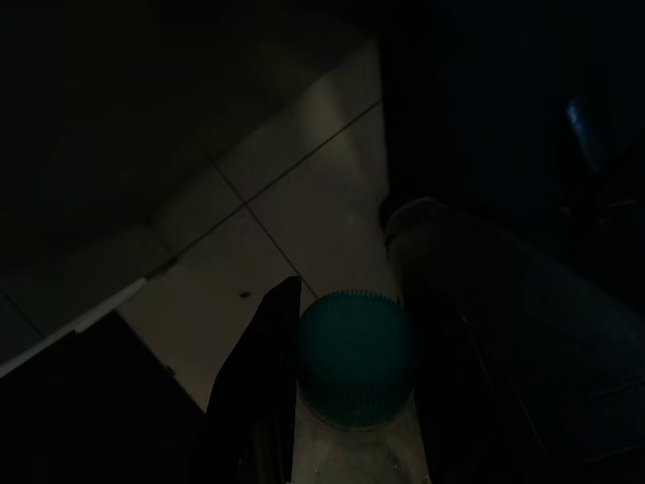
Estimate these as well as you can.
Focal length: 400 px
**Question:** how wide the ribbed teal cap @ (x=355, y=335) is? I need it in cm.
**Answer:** 2.4cm

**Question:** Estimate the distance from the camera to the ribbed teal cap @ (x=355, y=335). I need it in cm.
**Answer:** 8.8cm

